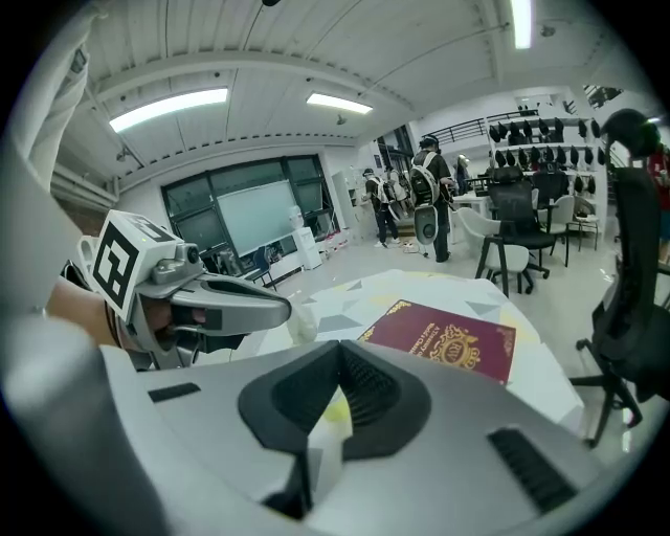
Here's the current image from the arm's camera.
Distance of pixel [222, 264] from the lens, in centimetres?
266.7 cm
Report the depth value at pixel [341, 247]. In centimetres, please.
368.1 cm
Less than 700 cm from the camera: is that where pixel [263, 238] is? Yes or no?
yes
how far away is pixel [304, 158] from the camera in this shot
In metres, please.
3.485 m
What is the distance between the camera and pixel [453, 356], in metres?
0.171 m
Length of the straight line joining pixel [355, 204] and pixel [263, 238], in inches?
87.3 in
